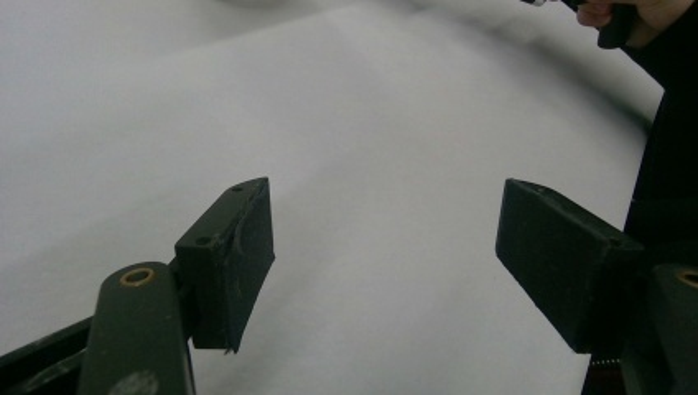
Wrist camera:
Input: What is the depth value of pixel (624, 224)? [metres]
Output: roughly 0.278 m
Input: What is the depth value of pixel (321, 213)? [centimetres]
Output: roughly 18.1 cm
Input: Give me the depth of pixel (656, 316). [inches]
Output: roughly 2.4 in
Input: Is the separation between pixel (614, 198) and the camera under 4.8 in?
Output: no
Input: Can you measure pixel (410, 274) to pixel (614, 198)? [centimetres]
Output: roughly 21.3 cm
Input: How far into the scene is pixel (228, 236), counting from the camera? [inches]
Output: roughly 2.8 in
